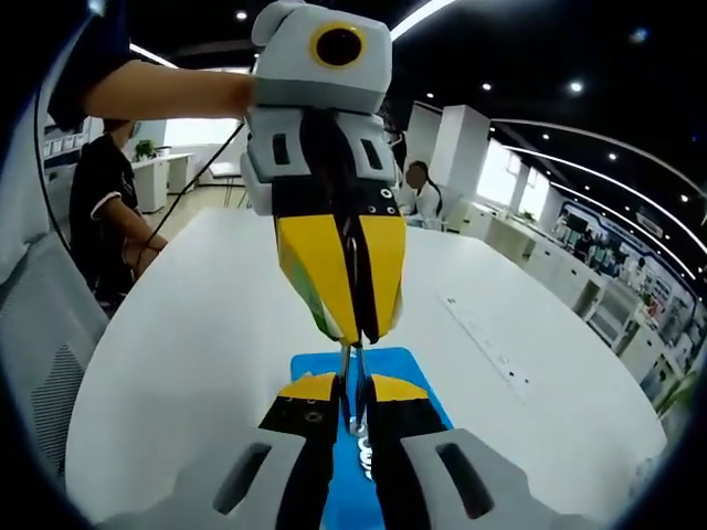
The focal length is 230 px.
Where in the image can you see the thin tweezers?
(345, 363)

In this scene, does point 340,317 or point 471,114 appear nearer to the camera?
point 340,317

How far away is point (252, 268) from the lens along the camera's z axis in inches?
15.57

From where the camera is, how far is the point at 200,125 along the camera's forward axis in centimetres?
306.8

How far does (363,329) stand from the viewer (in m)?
0.085

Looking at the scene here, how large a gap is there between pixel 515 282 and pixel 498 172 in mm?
5138

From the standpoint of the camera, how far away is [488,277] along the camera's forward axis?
2.007 ft

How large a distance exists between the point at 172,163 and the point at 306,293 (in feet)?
14.525

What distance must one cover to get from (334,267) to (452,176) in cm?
434.5

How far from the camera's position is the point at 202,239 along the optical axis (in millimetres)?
447

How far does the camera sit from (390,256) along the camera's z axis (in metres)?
0.088

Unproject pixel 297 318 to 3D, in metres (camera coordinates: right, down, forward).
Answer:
(-0.079, 0.068, 0.313)

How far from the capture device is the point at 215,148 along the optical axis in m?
3.396

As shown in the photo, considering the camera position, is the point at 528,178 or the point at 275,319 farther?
the point at 528,178

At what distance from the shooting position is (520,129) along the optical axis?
121.78 inches

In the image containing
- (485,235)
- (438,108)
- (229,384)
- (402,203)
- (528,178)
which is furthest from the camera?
(528,178)

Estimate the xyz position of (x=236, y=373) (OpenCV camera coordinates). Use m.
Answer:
(-0.126, 0.111, 0.209)

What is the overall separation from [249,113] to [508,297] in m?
0.648
